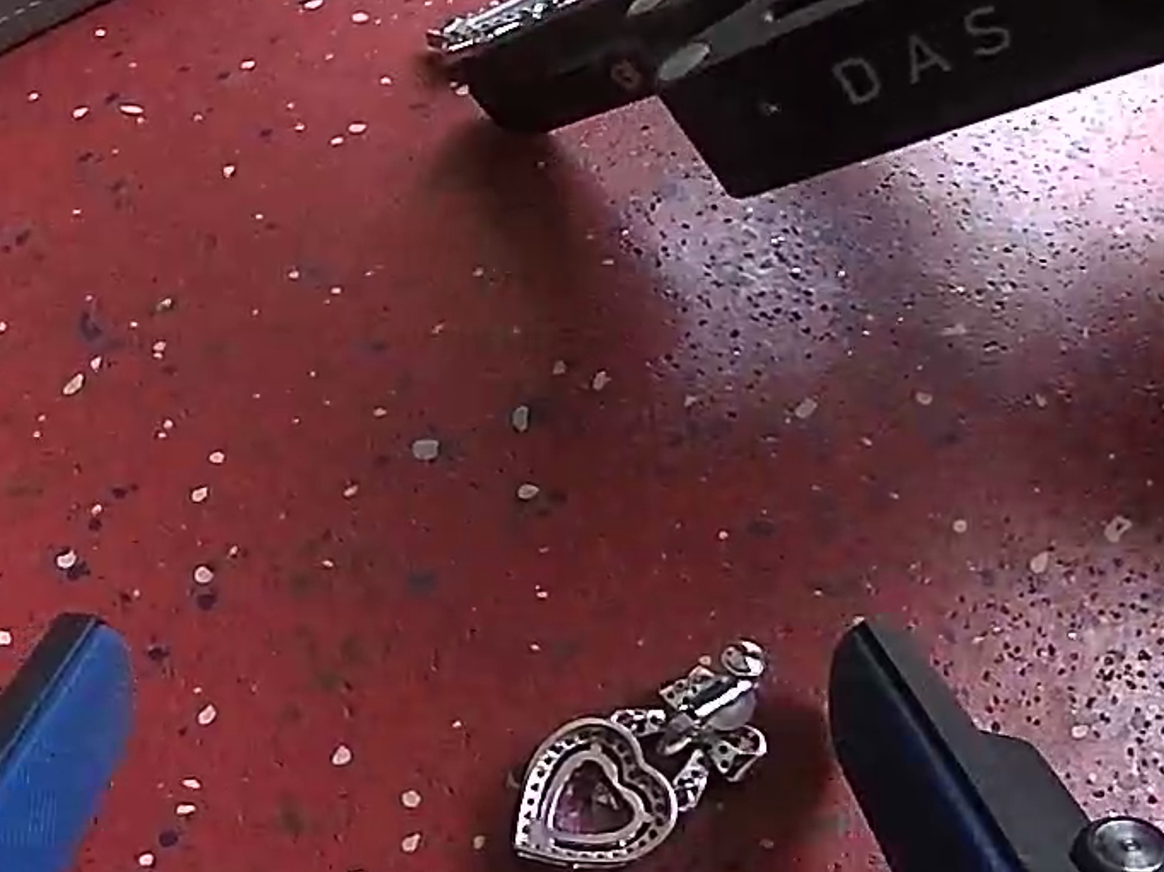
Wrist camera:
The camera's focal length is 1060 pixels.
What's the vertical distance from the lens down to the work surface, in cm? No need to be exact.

around 13 cm

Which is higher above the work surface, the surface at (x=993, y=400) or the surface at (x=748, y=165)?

the surface at (x=748, y=165)

